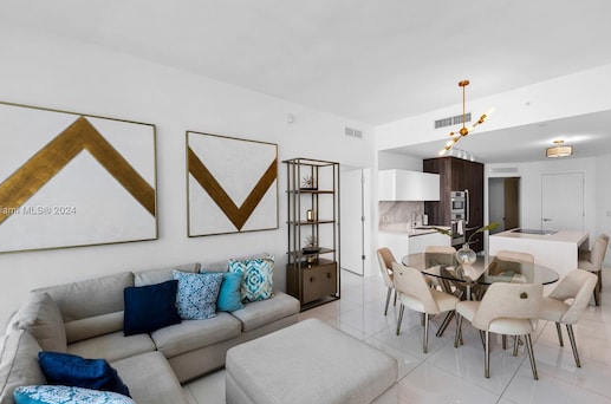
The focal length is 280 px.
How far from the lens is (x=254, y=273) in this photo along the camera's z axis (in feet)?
9.90

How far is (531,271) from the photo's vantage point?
288cm

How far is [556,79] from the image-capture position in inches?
133

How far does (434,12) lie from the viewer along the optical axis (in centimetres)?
224

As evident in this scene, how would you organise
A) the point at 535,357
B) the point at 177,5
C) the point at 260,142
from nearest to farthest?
1. the point at 177,5
2. the point at 535,357
3. the point at 260,142

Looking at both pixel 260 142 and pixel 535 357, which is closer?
pixel 535 357

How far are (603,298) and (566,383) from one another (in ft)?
9.58

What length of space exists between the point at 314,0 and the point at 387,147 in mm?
3481

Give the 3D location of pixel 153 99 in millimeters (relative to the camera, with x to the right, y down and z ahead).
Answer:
(-1612, -1072, 2937)

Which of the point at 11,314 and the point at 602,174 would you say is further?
the point at 602,174

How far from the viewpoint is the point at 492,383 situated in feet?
7.27

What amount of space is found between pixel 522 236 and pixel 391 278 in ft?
8.50

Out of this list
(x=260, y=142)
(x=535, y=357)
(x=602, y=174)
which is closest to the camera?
(x=535, y=357)

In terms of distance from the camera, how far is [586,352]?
104 inches

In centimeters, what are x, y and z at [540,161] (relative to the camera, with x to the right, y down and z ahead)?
(575, -98, 686)

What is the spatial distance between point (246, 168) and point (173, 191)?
36.3 inches

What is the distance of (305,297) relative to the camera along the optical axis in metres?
3.66

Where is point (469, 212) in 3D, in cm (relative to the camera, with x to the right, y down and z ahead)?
(401, 26, 678)

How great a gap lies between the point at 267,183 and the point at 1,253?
2.57 metres

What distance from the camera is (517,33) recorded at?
2.50 m

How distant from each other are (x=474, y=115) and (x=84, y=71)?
4.70 m

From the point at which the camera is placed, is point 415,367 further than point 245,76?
No

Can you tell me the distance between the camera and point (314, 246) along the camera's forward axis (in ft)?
14.2
